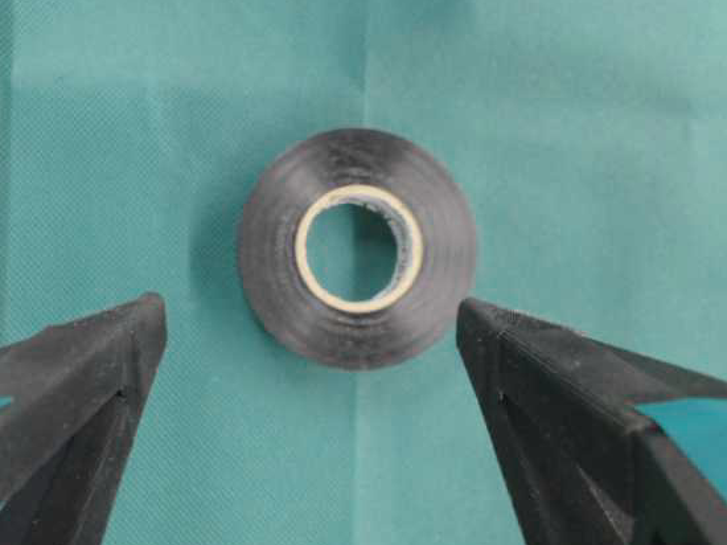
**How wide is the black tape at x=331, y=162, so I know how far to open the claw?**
69 mm

